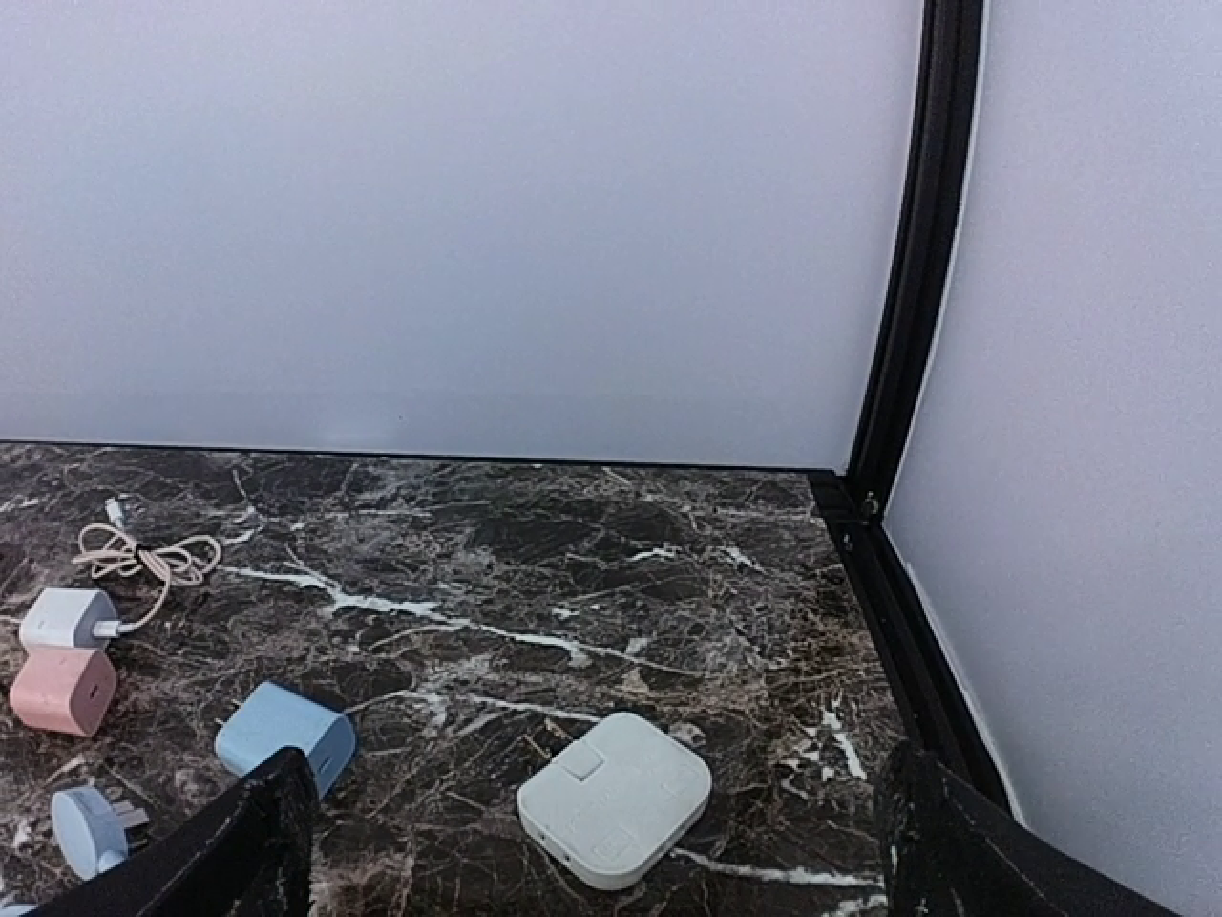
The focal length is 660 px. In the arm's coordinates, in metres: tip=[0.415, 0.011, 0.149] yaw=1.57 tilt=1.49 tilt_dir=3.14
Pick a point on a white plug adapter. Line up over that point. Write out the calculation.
White plug adapter: pixel (73, 619)
Going straight down, the gripper lands: below the image
Offset right in the image ~ -0.261 m
Offset up in the image ~ 0.123 m
Image right, in the arm's axes = (cos(yaw), sin(yaw)) = (cos(1.57), sin(1.57)) = (0.001, 1.000)
Image up, in the arm's axes = (-sin(yaw), cos(yaw)) = (-1.000, 0.001)
Move = offset right * image right + offset up * image up = -0.261 * (0.001, 1.000) + 0.123 * (-1.000, 0.001) = (-0.123, -0.261) m
New position = tip + move = (0.415, 0.011) + (-0.123, -0.261) = (0.292, -0.250) m
Distance to move = sqrt((-0.123)**2 + (-0.261)**2) = 0.289 m
Lined up before the move (within 0.02 m)? 0.289 >= 0.02, so no
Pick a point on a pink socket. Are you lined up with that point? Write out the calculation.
Pink socket: pixel (62, 692)
Going straight down, the gripper lands: below the image
Offset right in the image ~ -0.237 m
Offset up in the image ~ 0.079 m
Image right, in the arm's axes = (cos(yaw), sin(yaw)) = (cos(1.57), sin(1.57)) = (0.001, 1.000)
Image up, in the arm's axes = (-sin(yaw), cos(yaw)) = (-1.000, 0.001)
Move = offset right * image right + offset up * image up = -0.237 * (0.001, 1.000) + 0.079 * (-1.000, 0.001) = (-0.079, -0.237) m
New position = tip + move = (0.415, 0.011) + (-0.079, -0.237) = (0.336, -0.226) m
Distance to move = sqrt((-0.079)**2 + (-0.237)**2) = 0.250 m
Lined up (within 0.02 m)? 0.250 >= 0.02, so no
